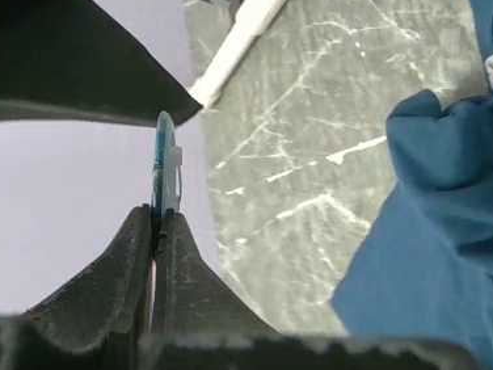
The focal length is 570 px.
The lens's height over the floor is 29.5 cm.
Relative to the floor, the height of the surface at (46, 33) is 26.4 cm.
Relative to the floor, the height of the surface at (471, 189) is 6.8 cm.
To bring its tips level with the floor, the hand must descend 24.8 cm.
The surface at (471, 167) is 6.6 cm above the floor.
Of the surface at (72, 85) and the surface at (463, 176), the surface at (72, 85) is higher.
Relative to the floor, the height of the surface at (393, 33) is 0.0 cm.
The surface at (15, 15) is 27.5 cm above the floor.
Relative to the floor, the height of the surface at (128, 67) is 23.7 cm.
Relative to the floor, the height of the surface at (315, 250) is 0.0 cm.
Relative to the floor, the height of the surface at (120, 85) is 24.2 cm.
